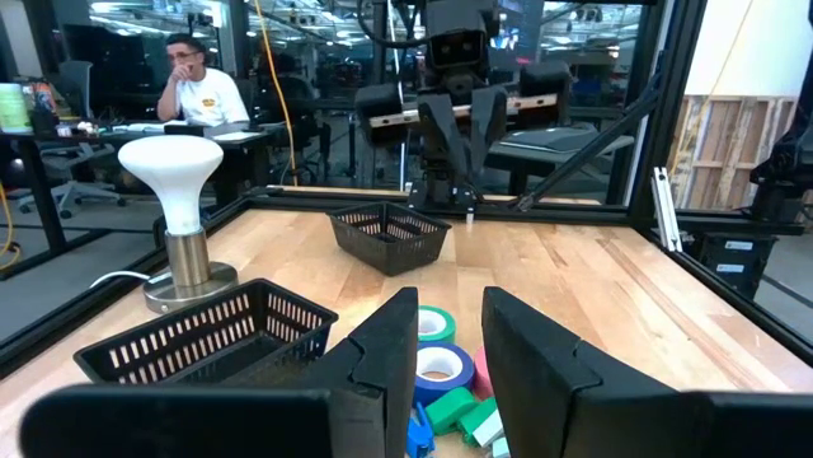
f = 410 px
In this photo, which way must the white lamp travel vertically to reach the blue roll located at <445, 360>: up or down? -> down
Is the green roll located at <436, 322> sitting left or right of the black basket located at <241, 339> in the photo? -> right
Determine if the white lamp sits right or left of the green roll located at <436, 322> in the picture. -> left
